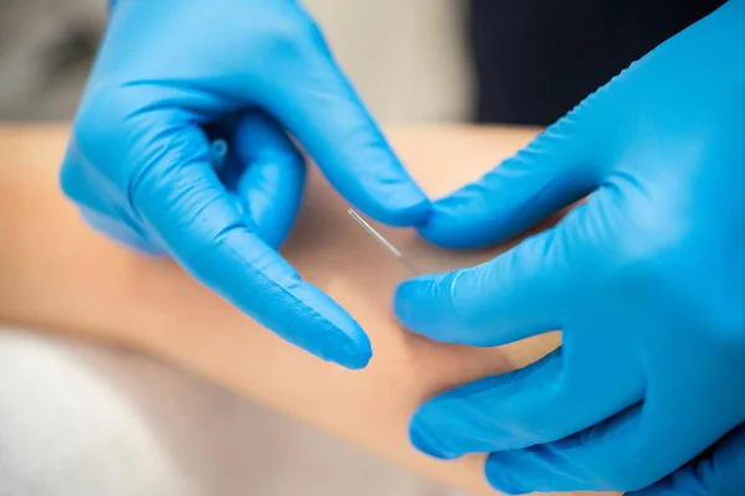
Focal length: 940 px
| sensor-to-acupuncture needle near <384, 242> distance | 27 cm |
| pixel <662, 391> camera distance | 23 cm |
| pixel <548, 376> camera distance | 24 cm |
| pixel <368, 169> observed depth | 26 cm |
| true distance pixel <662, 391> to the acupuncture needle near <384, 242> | 8 cm |
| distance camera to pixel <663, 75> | 24 cm |
